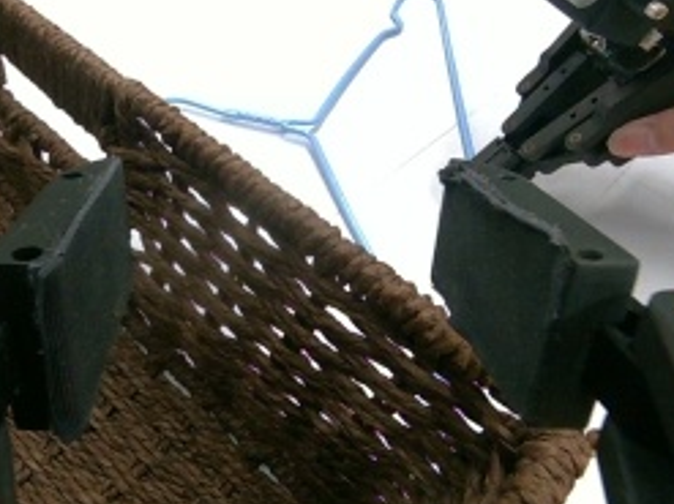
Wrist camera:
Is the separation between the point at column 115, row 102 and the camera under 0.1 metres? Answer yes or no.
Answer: no
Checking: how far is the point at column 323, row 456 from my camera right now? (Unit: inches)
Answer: approx. 7.3 inches
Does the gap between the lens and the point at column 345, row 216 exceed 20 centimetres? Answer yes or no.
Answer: yes
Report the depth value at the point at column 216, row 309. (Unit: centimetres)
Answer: approx. 18.4 centimetres
